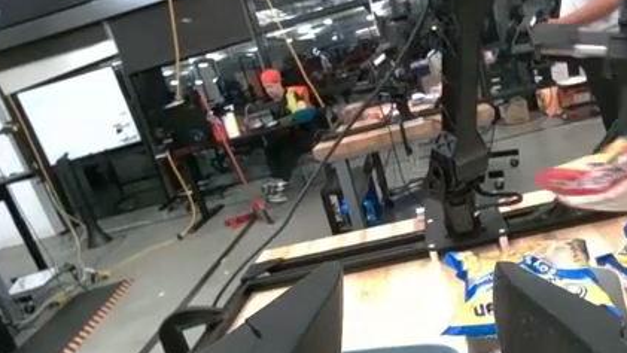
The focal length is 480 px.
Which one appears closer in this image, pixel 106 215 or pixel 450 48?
pixel 450 48

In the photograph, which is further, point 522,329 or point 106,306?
point 106,306

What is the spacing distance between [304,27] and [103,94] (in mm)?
2060

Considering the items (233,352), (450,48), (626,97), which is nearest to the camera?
(233,352)

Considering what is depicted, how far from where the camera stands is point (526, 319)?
0.081 meters

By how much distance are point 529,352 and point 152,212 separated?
18.358 feet

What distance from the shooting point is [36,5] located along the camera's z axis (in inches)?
191.84

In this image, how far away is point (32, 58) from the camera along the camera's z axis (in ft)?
16.415

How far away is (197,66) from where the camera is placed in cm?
476.5

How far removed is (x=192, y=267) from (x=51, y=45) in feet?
8.987

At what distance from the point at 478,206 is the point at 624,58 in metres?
0.402

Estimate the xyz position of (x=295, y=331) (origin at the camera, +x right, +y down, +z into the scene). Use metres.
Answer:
(-0.002, 0.023, 0.071)

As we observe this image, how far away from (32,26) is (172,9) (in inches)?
53.00

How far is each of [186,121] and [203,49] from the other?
2.262 ft

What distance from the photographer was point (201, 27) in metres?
4.731

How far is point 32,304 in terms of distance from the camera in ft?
12.679

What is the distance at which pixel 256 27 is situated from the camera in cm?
468.1

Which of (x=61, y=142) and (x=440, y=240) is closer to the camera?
(x=440, y=240)

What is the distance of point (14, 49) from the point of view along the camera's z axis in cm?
500.7

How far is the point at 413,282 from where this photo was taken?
0.692 m

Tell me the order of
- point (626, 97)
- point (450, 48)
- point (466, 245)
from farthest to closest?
point (466, 245), point (450, 48), point (626, 97)

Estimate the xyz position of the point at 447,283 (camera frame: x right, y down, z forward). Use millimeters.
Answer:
(189, 151, 654)

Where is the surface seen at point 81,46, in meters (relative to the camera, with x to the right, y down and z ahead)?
(-2.185, -1.224, 4.933)
